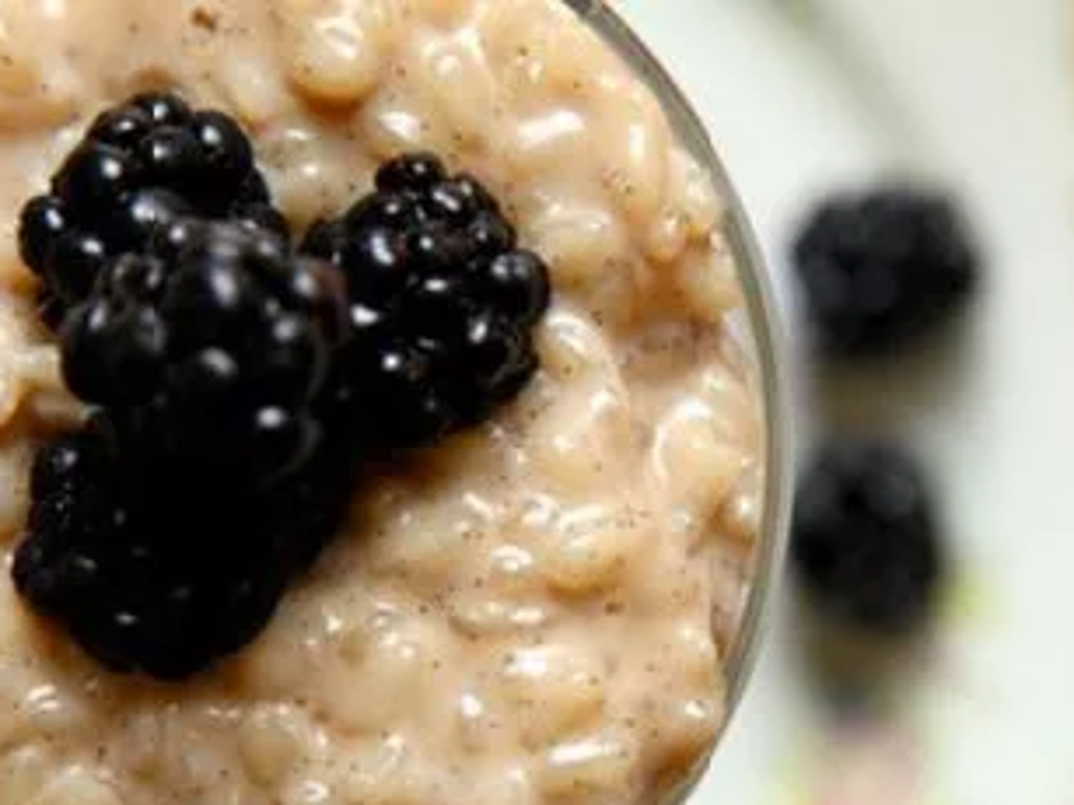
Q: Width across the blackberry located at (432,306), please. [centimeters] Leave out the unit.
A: 1.6
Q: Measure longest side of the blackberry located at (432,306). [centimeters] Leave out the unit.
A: 2.4
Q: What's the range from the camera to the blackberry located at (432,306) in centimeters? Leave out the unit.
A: 31.3
